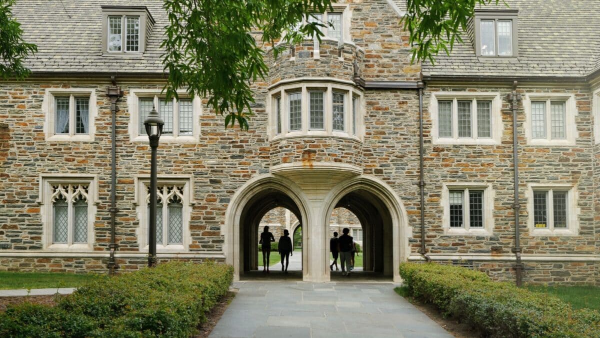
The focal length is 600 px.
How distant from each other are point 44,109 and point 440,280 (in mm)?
11892

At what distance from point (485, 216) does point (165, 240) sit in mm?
8948

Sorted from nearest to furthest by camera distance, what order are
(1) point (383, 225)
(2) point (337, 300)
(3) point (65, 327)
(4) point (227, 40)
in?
(3) point (65, 327) → (4) point (227, 40) → (2) point (337, 300) → (1) point (383, 225)

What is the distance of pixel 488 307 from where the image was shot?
26.1ft

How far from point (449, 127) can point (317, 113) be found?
395 centimetres

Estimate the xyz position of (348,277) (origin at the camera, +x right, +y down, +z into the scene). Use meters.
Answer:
(1.50, 3.35, 18.45)

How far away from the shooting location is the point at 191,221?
1644 cm

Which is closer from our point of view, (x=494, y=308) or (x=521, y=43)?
(x=494, y=308)

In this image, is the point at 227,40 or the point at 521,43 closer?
the point at 227,40

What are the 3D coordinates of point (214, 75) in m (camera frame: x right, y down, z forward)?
(-1.21, -1.32, 8.47)

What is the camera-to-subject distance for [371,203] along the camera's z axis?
20.6 meters

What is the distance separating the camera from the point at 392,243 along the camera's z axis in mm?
18344

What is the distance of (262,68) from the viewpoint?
8266 mm

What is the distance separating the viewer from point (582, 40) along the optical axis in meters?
18.3

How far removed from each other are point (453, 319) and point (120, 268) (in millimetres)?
9648

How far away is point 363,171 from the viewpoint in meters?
16.5

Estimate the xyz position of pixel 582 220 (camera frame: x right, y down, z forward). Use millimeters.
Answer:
(7913, 1430, 16766)

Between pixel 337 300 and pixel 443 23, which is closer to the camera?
pixel 443 23

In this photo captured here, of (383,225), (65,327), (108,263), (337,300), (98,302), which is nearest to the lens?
(65,327)

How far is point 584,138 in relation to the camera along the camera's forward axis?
1691cm

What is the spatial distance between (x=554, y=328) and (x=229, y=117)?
15.5 ft

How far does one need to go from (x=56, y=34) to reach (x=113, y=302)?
13452 millimetres

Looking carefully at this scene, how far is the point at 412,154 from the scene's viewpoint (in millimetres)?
16656
